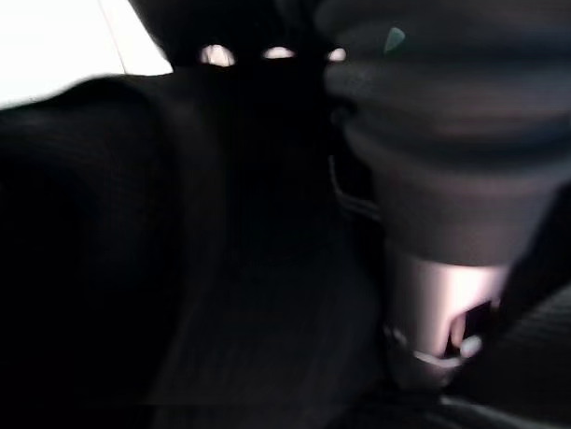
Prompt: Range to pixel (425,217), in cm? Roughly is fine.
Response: About 7 centimetres

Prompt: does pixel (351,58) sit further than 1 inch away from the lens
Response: Yes

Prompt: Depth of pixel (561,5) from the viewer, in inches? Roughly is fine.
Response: About 2 inches

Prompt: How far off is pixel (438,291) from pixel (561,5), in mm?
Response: About 65 millimetres

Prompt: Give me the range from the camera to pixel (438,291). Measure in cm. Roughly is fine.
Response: About 8 centimetres

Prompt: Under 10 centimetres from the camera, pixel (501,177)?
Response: Yes

